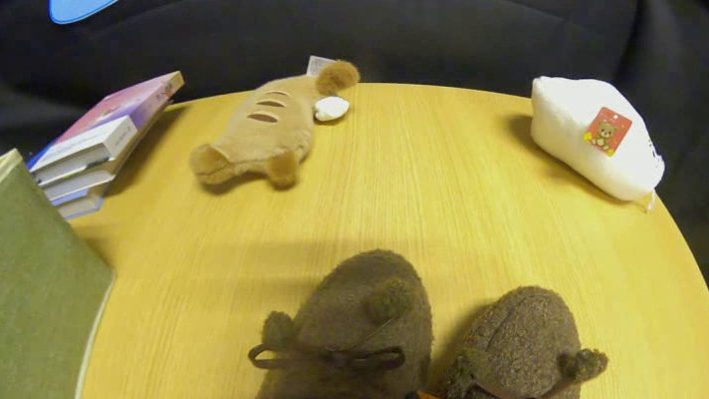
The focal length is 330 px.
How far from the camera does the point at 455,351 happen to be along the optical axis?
190 millimetres

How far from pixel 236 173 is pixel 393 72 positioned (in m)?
0.453

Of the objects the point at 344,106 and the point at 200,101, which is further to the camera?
the point at 200,101

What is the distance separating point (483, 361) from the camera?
13.7cm

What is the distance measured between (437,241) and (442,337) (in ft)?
0.318

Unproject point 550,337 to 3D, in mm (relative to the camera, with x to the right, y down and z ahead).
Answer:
(109, 81, 141)

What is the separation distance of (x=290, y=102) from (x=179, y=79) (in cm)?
26.7

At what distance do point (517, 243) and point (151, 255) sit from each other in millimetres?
346

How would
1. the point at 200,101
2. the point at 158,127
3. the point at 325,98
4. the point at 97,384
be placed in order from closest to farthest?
the point at 97,384
the point at 325,98
the point at 158,127
the point at 200,101

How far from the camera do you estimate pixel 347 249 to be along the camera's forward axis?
26.7cm

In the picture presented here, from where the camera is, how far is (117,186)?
0.375m

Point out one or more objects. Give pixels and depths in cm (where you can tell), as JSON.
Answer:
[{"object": "white pouch", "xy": [593, 146], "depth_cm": 26.6}, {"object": "wooden table", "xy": [429, 196], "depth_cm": 31.7}, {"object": "tan plush toy", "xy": [270, 132], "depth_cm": 32.4}, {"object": "green fabric storage box", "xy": [11, 325]}]

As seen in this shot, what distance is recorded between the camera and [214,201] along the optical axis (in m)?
0.327

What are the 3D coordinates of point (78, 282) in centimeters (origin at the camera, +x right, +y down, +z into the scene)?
(-24.2, 6.4, 20.1)

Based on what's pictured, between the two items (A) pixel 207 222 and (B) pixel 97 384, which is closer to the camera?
(B) pixel 97 384

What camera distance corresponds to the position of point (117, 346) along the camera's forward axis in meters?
0.199

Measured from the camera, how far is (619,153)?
25.2 cm

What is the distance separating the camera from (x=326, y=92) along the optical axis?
42.0 cm
